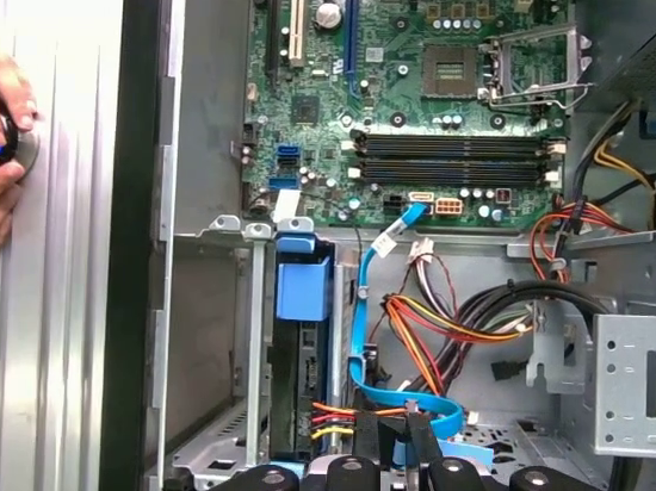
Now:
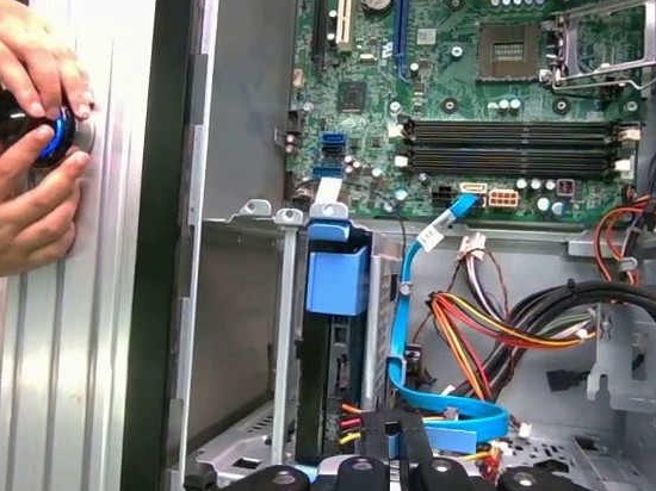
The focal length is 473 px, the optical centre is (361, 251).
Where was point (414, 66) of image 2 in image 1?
[364, 82]
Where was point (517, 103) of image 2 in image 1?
[458, 118]
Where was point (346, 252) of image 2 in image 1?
[312, 262]
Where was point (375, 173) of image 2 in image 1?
[329, 183]
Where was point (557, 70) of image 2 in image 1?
[493, 89]
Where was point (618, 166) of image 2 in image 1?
[548, 176]
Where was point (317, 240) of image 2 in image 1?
[285, 252]
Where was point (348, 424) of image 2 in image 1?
[319, 420]
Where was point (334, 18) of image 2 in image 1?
[286, 35]
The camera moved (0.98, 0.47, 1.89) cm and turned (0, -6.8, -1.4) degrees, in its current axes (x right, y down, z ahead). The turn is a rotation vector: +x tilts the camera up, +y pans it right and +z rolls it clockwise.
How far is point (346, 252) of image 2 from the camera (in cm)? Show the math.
In image 1: (312, 262)
Lens distortion: small
Without the rotation = (312, 262) rotated by (0, 6.8, 1.4) degrees = (368, 261)
Parallax in x = 368 − 346 = 22 px
Pixels from centre = 368 − 361 = 7 px
Depth = (focal length × move right − pixels from centre × move ahead) ÷ parallax = (473 × 0.98 − 7 × 1.89) ÷ 22 = (463.54 − 13.23) ÷ 22 = 450.31 ÷ 22 = 20.5 cm
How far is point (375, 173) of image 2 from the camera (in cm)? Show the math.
In image 1: (329, 183)
Lens distortion: small
Without the rotation = (329, 183) rotated by (0, 6.8, 1.4) degrees = (387, 183)
Parallax in x = 387 − 375 = 12 px
Pixels from centre = 387 − 361 = 26 px
Depth = (focal length × move right − pixels from centre × move ahead) ÷ parallax = (473 × 0.98 − 26 × 1.89) ÷ 12 = (463.54 − 49.14) ÷ 12 = 414.4 ÷ 12 = 34.5 cm
